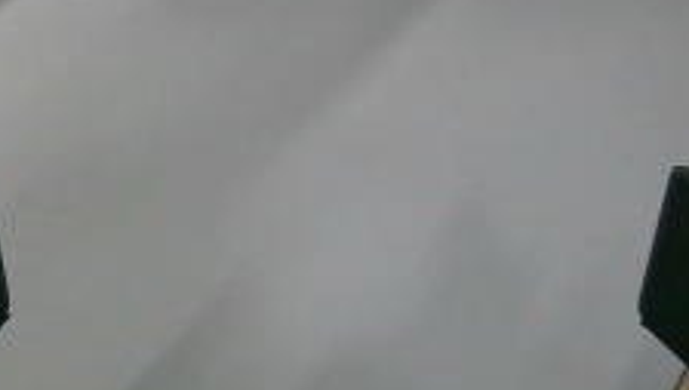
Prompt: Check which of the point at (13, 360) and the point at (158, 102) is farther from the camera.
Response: That would be the point at (158, 102).

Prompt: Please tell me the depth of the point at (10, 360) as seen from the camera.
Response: 4.9 inches from the camera.

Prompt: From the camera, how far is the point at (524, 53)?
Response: Close to 7.3 inches.

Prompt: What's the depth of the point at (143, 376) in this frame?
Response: It's 5.0 inches away.

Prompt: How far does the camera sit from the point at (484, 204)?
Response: It's roughly 6.2 inches from the lens.

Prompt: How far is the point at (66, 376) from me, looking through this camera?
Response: The point at (66, 376) sits about 4.9 inches away.

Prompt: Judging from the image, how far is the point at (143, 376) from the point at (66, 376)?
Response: 0.6 inches

